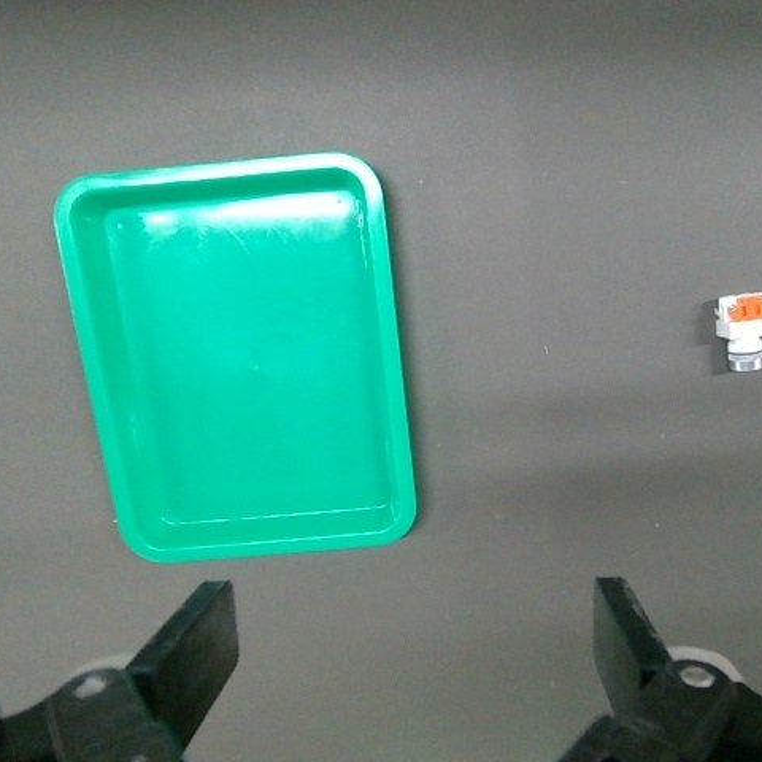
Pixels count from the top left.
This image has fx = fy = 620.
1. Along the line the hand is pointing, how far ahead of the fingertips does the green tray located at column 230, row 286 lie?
37.0 cm.
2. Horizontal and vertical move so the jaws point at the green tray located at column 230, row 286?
18.2 cm to the left, then 11.7 cm up.
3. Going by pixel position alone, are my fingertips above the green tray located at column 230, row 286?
No.
